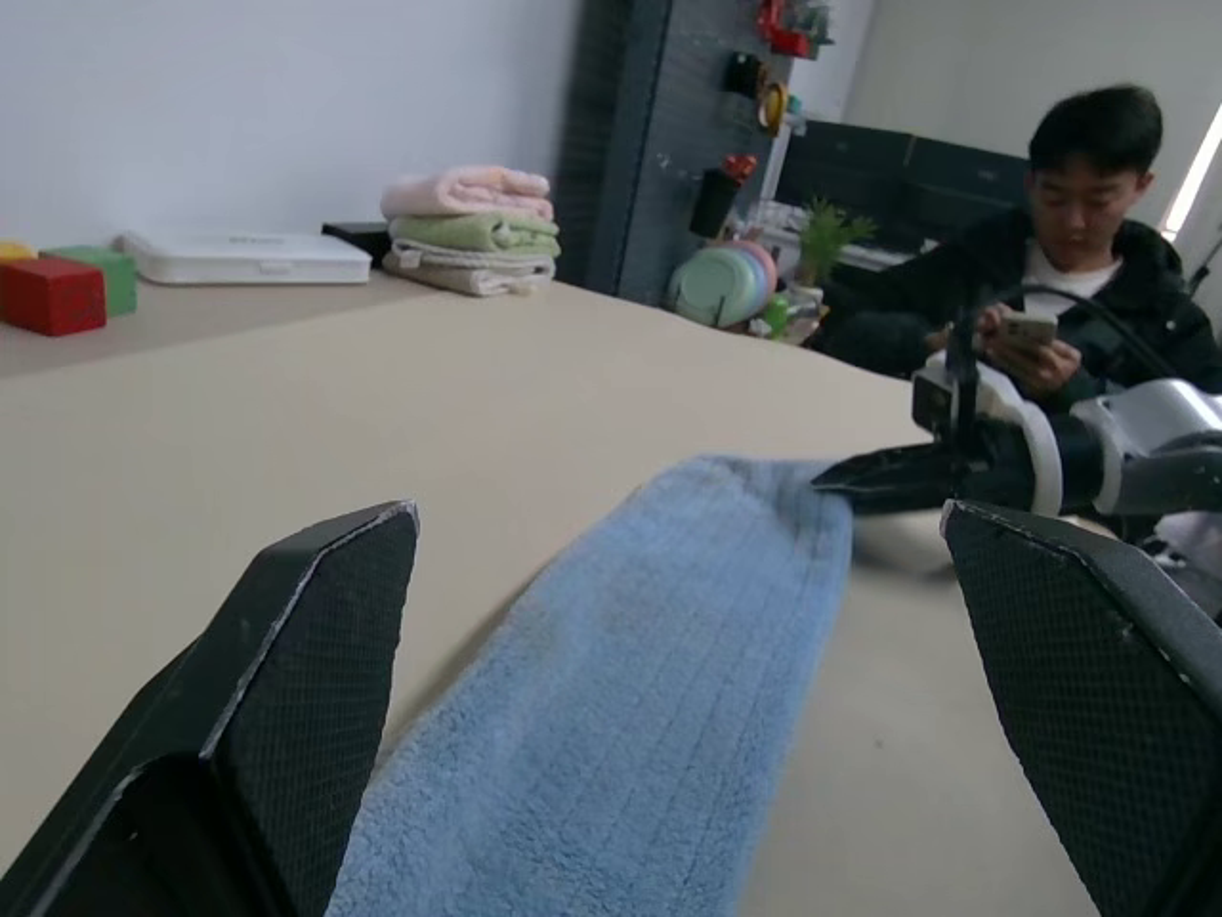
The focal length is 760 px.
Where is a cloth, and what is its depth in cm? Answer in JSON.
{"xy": [592, 772], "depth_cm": 21.1}
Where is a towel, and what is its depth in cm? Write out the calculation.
Pixel: (506, 234)
Edges: (390, 225), (556, 237)
Size in pixels = sqrt((556 - 390)^2 + (237 - 225)^2) = 166 px
Real size ≈ 18.4 cm
Depth = focal length * real size / size in pixels = 760 * 18.4 / 166 = 84.2 cm
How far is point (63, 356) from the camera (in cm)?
44.5
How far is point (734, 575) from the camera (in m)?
0.331
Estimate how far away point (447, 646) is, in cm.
26.1
